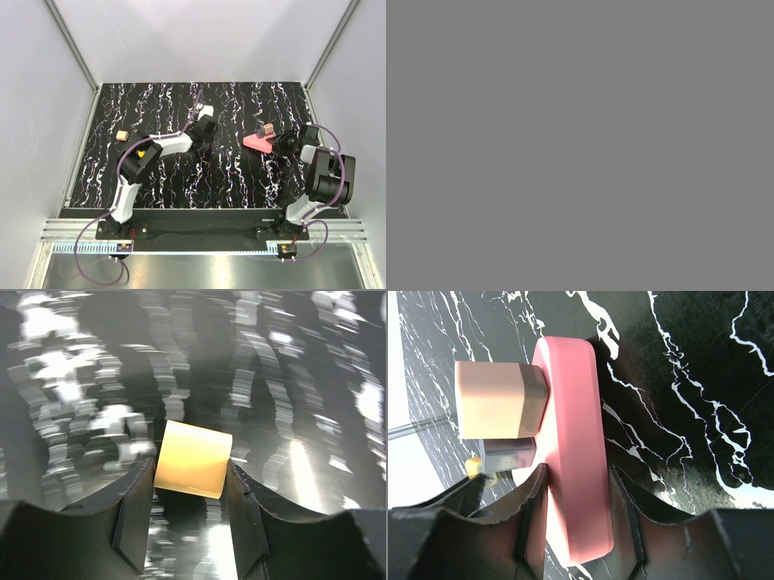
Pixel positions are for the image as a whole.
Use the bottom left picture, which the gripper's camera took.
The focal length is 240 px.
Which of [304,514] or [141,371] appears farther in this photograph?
[141,371]

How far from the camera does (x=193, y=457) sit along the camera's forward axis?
14.2cm

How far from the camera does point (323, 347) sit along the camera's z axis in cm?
17.8

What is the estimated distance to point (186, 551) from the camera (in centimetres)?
16.6

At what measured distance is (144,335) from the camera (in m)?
0.171

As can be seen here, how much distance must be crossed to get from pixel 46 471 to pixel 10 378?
71 mm

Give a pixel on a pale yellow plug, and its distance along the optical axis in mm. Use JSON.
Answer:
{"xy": [193, 457], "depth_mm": 142}

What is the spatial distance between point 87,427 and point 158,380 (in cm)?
6.1

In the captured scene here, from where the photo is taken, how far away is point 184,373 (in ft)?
0.562

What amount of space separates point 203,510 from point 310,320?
0.543ft

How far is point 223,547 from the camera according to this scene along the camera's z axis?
16.8 cm

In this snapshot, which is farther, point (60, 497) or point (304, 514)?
point (60, 497)

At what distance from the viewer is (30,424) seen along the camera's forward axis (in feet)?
0.536

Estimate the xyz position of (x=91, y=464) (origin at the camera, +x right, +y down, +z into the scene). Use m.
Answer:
(-0.072, 0.019, 0.165)

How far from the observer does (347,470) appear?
176 mm

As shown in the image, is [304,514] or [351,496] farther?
[351,496]

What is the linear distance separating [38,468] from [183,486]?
10.6 centimetres

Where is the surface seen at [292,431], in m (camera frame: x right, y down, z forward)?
(0.073, -0.005, 0.174)
